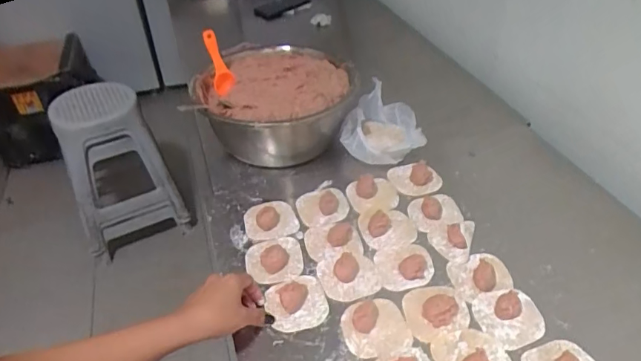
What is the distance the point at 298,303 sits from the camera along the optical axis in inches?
24.51

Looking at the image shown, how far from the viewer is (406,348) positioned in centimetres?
56.8

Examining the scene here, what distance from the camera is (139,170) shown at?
1.745 m

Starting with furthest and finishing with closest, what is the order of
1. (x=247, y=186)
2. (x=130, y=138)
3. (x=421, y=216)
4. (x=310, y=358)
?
(x=130, y=138) > (x=247, y=186) > (x=421, y=216) > (x=310, y=358)

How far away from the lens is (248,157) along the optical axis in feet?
2.795

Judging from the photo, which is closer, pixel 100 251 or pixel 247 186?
pixel 247 186

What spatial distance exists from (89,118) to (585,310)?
1439 millimetres

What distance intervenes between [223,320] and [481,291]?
1.075 feet

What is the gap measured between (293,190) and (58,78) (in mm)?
1631

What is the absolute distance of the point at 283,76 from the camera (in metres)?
0.864

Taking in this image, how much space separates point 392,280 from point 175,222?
4.437 feet

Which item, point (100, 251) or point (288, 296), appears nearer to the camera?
point (288, 296)

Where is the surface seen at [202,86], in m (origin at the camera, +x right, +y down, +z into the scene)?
(-0.223, -0.177, 0.926)

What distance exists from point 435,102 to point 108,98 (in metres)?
1.139

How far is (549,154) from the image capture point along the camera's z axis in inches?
34.32

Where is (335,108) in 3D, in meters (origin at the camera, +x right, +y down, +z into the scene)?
(0.025, -0.115, 0.791)

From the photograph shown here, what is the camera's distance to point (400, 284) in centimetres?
64.4

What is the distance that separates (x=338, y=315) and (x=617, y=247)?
0.392 meters

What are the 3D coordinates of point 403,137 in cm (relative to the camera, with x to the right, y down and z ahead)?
(14.8, -7.6, 87.1)

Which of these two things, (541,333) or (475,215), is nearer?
(541,333)

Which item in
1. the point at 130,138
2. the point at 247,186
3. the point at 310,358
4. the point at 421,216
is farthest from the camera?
the point at 130,138

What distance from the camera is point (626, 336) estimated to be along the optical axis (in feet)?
1.868

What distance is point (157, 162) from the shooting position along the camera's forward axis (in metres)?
1.770
